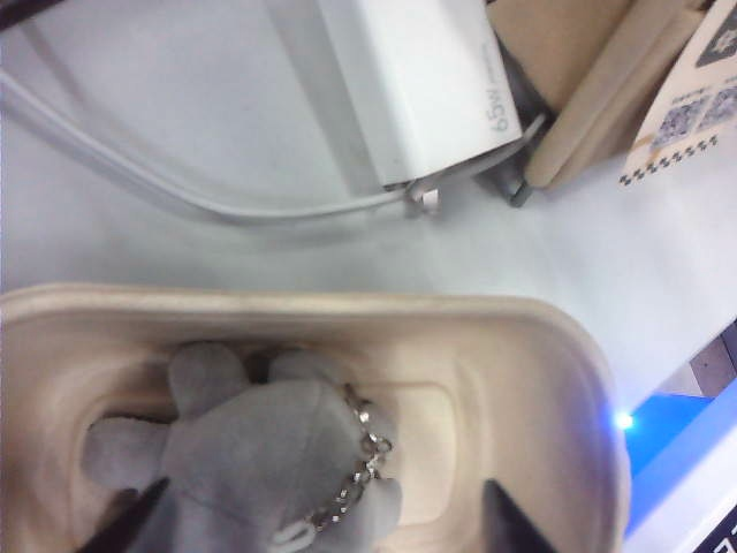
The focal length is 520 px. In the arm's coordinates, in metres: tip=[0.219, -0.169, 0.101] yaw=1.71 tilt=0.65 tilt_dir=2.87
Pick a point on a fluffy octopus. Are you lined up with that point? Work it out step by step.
Fluffy octopus: at (249, 455)
Going straight down, the gripper lands at: (304, 452)
Error right in the image ≈ -0.012 m
Error up in the image ≈ 0.000 m
Image right, in the arm's axes = (cos(yaw), sin(yaw)) = (cos(1.71), sin(1.71)) = (-0.139, 0.990)
Image up, in the arm's axes = (-sin(yaw), cos(yaw)) = (-0.990, -0.139)
Move = error right × image right + error up × image up = -0.012 × (-0.139, 0.990) + 0.000 × (-0.990, -0.139) = (0.002, -0.012) m
Target = tip + move = (0.219, -0.169) + (0.002, -0.012) = (0.221, -0.181) m
Distance to move = √(0.002² + (-0.012)²) = 0.012 m
Lined up (within 0.02 m)? 0.012 < 0.02, so yes
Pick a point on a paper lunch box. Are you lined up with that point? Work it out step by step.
Paper lunch box: at (553, 345)
Going straight down, the gripper lands at: (304, 452)
Error right in the image ≈ 0.075 m
Error up in the image ≈ 0.025 m
Image right, in the arm's axes = (cos(yaw), sin(yaw)) = (cos(1.71), sin(1.71)) = (-0.139, 0.990)
Image up, in the arm's axes = (-sin(yaw), cos(yaw)) = (-0.990, -0.139)
Move = error right × image right + error up × image up = 0.075 × (-0.139, 0.990) + 0.025 × (-0.990, -0.139) = (-0.035, 0.071) m
Target = tip + move = (0.219, -0.169) + (-0.035, 0.071) = (0.184, -0.098) m
Distance to move = √((-0.035)² + 0.071²) = 0.079 m
Lined up (within 0.02 m)? 0.079 ≥ 0.02, so no
